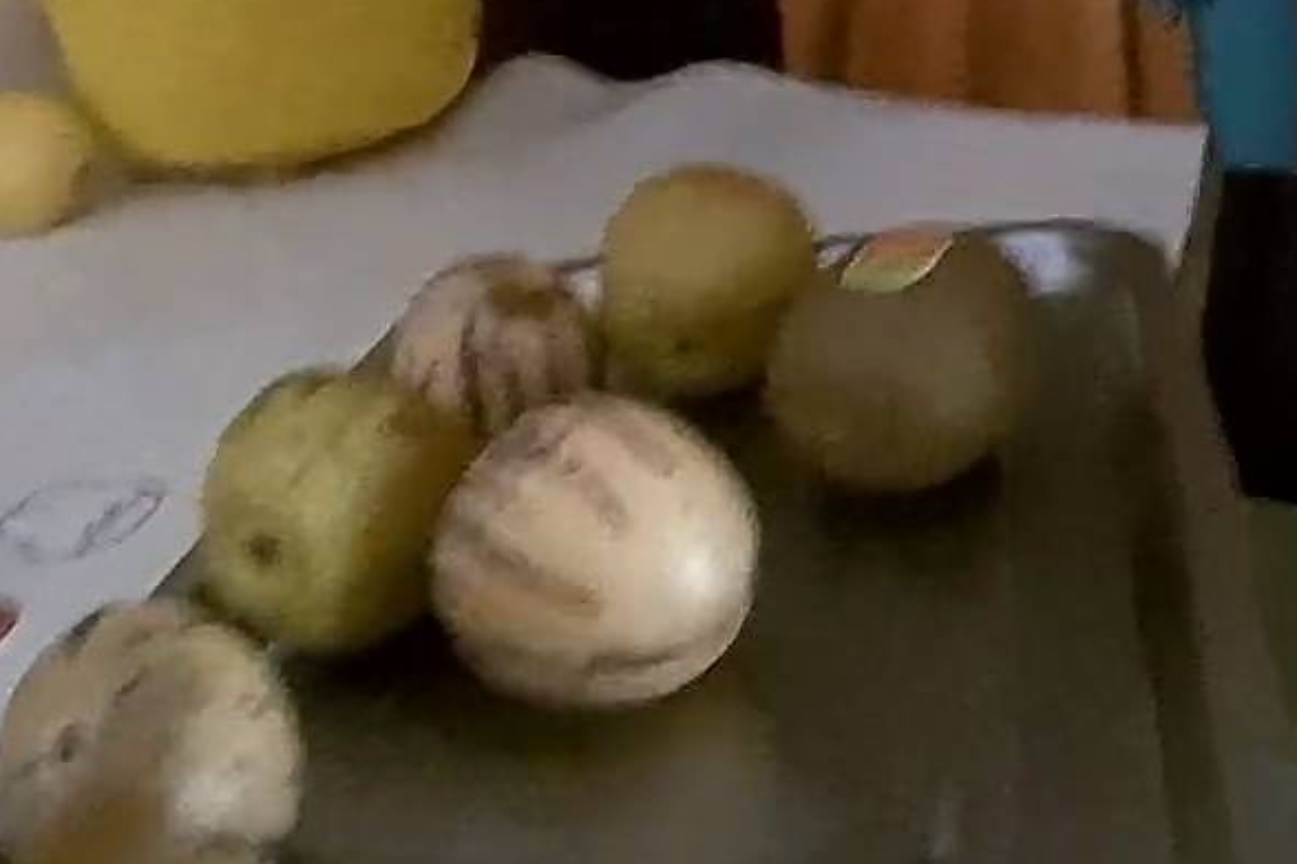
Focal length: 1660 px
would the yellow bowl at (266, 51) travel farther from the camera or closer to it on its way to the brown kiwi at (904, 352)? closer
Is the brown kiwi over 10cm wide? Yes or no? no
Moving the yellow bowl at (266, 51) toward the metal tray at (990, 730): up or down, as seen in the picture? down
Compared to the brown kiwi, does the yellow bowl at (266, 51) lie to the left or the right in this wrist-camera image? left
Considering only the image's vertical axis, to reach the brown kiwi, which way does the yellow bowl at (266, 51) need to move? down
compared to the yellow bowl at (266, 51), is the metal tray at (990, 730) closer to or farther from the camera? closer
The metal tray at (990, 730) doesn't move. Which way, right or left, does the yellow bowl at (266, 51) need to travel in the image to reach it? right
